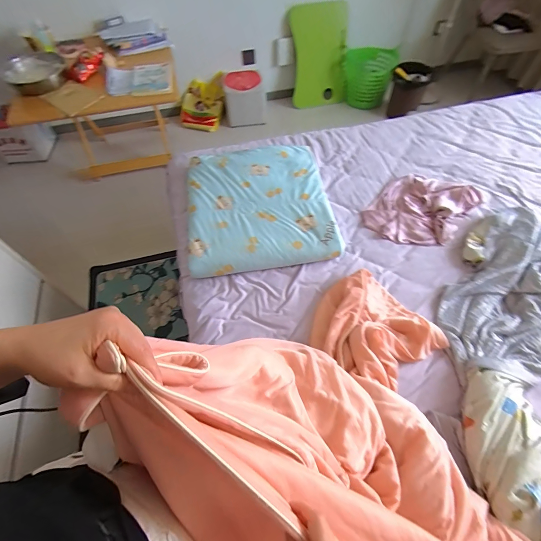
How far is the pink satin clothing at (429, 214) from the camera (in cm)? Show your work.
Edge pixels: (362, 222), (482, 195)
True size ~ 42.2 cm
Size in the image = sqrt((482 - 362)**2 + (222 - 195)**2) = 123 px
Focal length ~ 310 px
Depth = focal length * true size / size in the image = 310 * 42.2 / 123 = 106.4 cm
